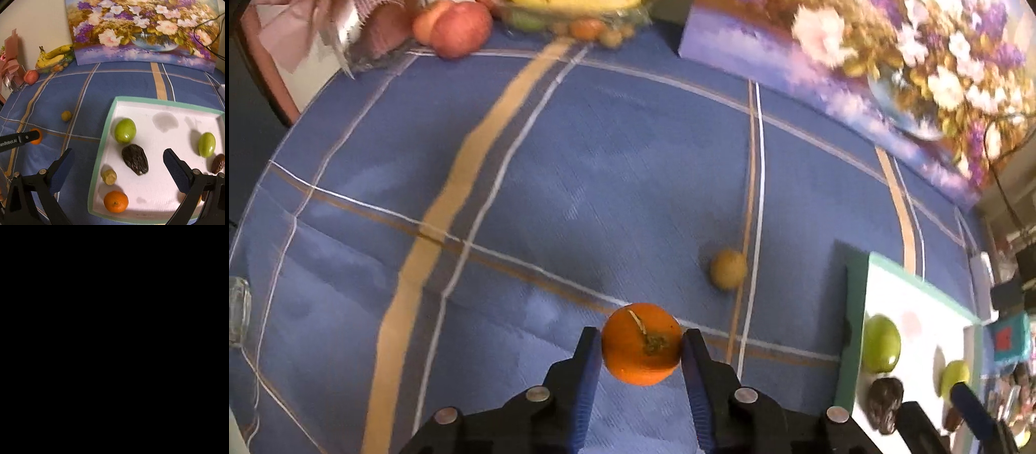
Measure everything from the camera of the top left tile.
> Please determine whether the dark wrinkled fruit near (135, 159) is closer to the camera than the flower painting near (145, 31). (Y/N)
Y.
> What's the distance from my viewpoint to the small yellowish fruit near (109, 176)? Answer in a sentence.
It's 145 mm away.
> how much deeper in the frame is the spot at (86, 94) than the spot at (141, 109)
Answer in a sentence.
The spot at (86, 94) is farther by 54 mm.
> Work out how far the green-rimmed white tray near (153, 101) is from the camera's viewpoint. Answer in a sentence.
It's about 212 mm away.
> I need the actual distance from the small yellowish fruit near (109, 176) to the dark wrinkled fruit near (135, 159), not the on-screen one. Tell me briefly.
Roughly 50 mm in a straight line.
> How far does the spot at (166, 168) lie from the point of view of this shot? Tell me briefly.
Somewhere near 153 mm.
